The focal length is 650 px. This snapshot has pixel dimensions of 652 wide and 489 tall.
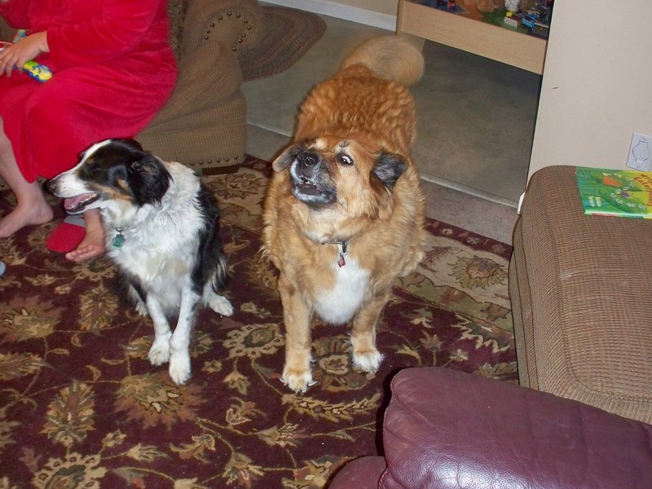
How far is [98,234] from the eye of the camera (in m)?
2.57

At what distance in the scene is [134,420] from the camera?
1.95 metres

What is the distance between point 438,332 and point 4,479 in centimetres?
141

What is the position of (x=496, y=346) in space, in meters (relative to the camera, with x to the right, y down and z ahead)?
(0.58, 0.35, 2.21)

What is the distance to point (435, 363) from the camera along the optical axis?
2150mm

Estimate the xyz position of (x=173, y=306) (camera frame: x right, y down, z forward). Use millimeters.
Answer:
(-509, 208, 2160)

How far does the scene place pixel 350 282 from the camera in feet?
6.15

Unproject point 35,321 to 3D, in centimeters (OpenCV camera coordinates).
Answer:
(-102, 27, 228)

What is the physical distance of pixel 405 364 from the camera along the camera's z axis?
85.1 inches

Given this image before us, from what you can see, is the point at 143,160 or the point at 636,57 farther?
the point at 636,57

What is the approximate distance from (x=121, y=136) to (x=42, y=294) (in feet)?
2.17

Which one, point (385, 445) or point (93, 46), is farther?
point (93, 46)

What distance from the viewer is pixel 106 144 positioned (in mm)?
1858

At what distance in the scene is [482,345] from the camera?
2.21 meters

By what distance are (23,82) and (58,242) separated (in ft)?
2.06

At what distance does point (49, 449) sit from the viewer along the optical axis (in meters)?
1.87

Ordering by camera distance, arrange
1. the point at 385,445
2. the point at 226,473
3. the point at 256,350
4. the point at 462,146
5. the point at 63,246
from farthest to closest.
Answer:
the point at 462,146
the point at 63,246
the point at 256,350
the point at 226,473
the point at 385,445

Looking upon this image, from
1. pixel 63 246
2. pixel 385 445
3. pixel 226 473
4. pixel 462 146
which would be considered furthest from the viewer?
pixel 462 146

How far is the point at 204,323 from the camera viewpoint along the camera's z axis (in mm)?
2303

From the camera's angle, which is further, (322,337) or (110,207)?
(322,337)

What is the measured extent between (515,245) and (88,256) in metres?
1.58

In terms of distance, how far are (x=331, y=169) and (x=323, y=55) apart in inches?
113

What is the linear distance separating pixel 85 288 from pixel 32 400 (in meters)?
0.52
